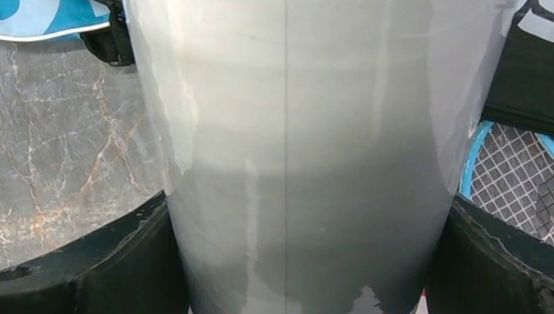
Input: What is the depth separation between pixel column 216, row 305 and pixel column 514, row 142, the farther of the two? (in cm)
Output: 22.3 cm
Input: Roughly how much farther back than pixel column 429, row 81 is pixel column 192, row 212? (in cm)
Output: 2.8 cm
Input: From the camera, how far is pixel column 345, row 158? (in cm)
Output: 6.8 cm
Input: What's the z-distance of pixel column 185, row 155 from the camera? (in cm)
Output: 7.9 cm
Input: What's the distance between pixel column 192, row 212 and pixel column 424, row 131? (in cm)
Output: 4.5 cm
